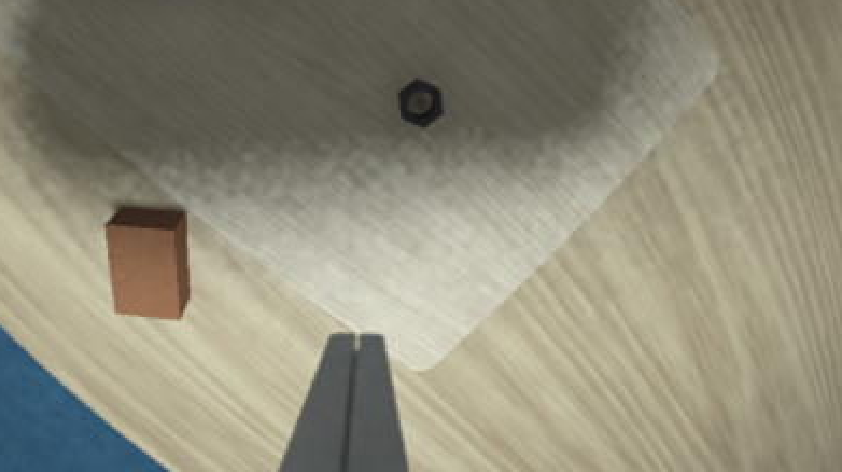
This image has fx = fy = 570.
Q1. How much reach is still needed along the approach axis to get level with point (3, 59)? Roughly is fine. Answer in a sentence.
A1. To be level with point (3, 59), the gripper must still advance 15 cm.

Q2. Give me the side offset to the nut, measured from the fingertips. Roughly is fine. Answer in a sentence.
A2. Measured left/right from the fingertips, the nut sits 2 cm right.

Q3. What direction, left or right, puts the gripper in line with the block at (149, 261)? Answer in a sentence.
A3. To reach the block at (149, 261), the hand has to go left.

Q4. Quick one: fingertip distance to point (205, 59)? Roughly is fine. Tell me briefly.
A4. Distance from the fingertips to point (205, 59): 18 cm.

Q5. Sideways, where's point (3, 59) compared to the fingertips? Roughly is fine. Answer in a sentence.
A5. The sideways correction needed to align the end effector with point (3, 59) is 20 cm left.

Q6. Along the tool's pointing axis, how far past the tip is the nut? Roughly is fine. Answer in a sentence.
A6. Along the tool axis, the nut sits beyond the tool tip by 16 cm.

